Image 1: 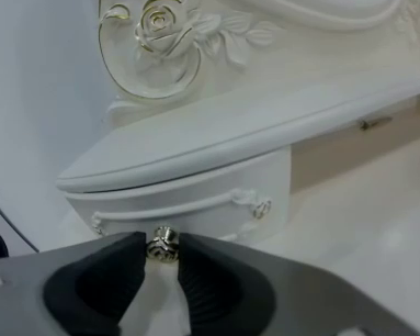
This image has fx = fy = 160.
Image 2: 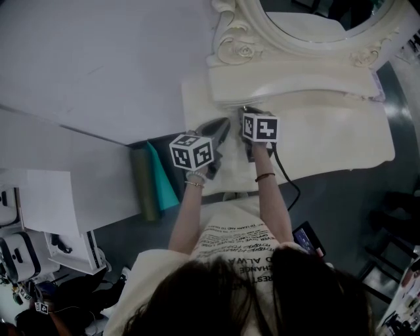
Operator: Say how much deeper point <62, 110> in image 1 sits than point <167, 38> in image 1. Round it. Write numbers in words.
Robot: Seven centimetres.
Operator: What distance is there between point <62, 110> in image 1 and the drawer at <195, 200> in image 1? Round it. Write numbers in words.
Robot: Thirty centimetres.
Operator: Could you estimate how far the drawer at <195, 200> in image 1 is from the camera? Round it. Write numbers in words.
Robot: Eleven centimetres.
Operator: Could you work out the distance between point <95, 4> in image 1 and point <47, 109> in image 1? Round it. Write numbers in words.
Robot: Twenty-one centimetres.
